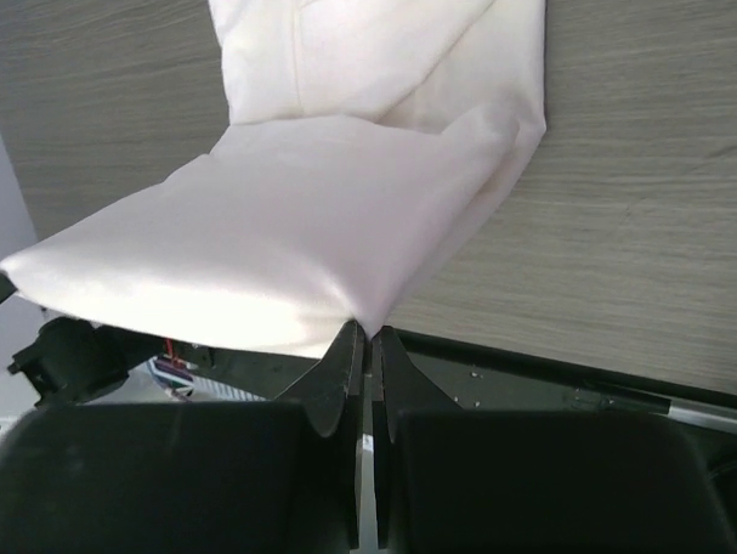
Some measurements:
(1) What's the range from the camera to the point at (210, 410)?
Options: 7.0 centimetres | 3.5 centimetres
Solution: 3.5 centimetres
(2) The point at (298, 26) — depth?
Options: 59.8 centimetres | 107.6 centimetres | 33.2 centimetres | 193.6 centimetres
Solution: 33.2 centimetres
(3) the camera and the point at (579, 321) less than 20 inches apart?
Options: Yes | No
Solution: Yes
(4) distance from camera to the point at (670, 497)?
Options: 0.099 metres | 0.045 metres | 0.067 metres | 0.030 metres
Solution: 0.030 metres
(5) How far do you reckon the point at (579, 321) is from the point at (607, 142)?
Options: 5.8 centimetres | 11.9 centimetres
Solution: 11.9 centimetres
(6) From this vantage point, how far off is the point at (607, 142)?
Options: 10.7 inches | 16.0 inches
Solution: 10.7 inches
